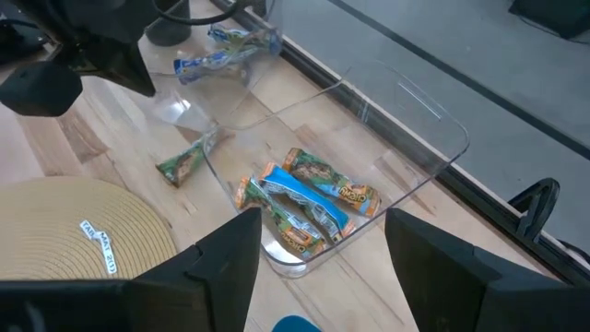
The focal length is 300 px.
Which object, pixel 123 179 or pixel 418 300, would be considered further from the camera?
pixel 123 179

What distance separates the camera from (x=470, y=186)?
395 mm

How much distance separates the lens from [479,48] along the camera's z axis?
205.1 centimetres

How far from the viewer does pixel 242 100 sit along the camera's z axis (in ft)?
1.587

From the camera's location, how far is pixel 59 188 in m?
0.387

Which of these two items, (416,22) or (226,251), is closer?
(226,251)

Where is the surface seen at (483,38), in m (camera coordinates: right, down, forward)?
(1.332, -0.929, 2.116)

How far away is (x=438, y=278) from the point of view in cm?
7.4

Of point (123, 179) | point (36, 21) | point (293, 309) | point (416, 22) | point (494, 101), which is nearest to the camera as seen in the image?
point (36, 21)

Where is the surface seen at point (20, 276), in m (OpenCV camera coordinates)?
(-0.305, 0.119, 0.328)

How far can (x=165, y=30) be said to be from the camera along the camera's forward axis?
52.0 centimetres

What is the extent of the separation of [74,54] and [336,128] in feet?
1.068

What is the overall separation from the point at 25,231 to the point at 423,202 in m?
0.495

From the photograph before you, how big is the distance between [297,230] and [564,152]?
6.272ft

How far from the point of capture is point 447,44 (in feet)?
6.789

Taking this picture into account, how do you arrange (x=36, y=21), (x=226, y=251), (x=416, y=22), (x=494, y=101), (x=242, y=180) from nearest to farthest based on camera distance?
(x=226, y=251) < (x=36, y=21) < (x=242, y=180) < (x=494, y=101) < (x=416, y=22)

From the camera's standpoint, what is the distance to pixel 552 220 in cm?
137.0

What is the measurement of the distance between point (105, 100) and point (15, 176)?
159 mm

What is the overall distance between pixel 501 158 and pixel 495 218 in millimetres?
1450

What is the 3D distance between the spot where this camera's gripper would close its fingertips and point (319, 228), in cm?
26.5

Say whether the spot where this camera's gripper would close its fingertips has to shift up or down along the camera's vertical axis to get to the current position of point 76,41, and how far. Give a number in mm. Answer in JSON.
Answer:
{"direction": "up", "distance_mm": 129}

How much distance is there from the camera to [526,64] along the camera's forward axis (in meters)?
1.972

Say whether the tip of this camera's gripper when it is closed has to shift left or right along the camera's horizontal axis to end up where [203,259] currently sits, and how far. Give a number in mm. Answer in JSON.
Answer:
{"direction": "left", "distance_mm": 31}

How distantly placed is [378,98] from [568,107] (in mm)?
1977

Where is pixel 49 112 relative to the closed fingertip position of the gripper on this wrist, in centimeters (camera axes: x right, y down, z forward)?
(-20.8, -6.3, 12.7)

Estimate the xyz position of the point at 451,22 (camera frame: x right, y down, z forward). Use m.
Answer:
(1.151, -1.087, 2.212)

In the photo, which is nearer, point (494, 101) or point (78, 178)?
point (78, 178)
